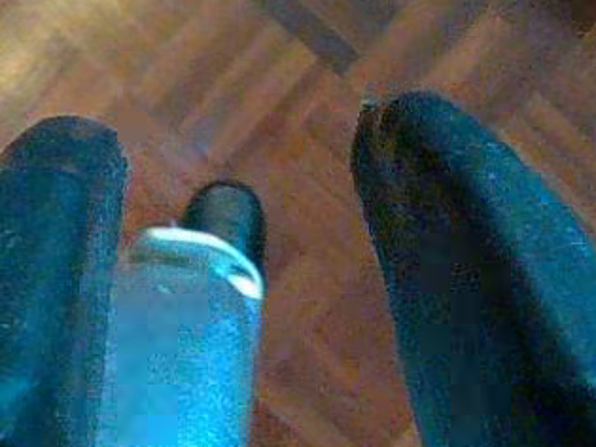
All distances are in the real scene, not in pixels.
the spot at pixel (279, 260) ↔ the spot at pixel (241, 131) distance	11.8 cm
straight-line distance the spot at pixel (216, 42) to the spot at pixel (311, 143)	11.8 cm
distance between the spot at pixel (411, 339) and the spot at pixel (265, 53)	58.4 cm
